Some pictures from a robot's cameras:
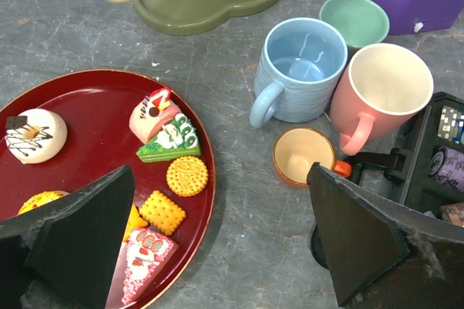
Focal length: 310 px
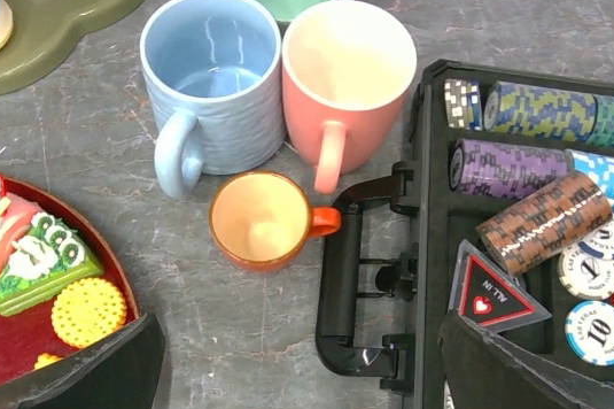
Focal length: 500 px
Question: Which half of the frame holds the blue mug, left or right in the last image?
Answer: left

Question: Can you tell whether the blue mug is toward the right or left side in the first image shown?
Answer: right

